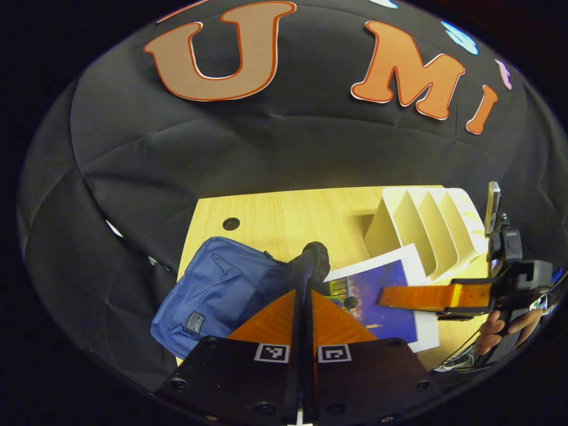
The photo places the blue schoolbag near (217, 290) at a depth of 32.8 centimeters.
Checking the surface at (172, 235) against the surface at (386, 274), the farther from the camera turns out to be the surface at (172, 235).
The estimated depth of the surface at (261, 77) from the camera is 28.9 centimeters.
